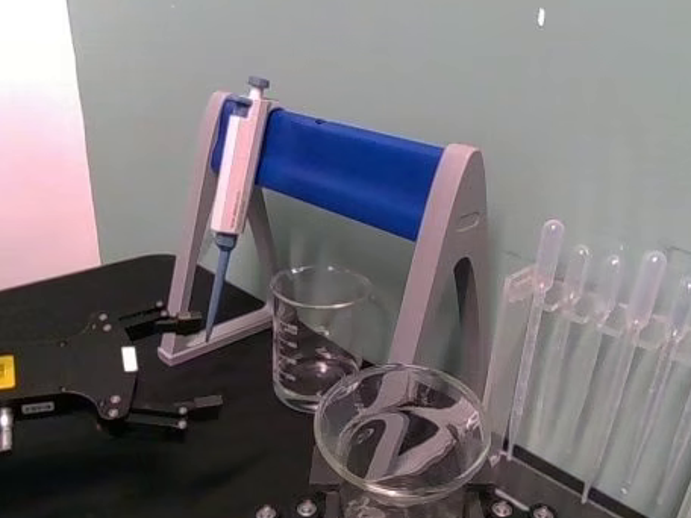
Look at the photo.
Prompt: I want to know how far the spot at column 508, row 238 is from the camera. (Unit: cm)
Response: The camera is 49 centimeters from the spot at column 508, row 238.

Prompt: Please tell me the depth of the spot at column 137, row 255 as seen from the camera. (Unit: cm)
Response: Maybe 102 centimeters.

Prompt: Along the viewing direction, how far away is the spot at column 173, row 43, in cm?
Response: I'd say 78 centimeters.

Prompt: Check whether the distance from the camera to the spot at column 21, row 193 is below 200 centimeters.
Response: yes

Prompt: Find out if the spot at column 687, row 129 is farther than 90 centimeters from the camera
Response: no

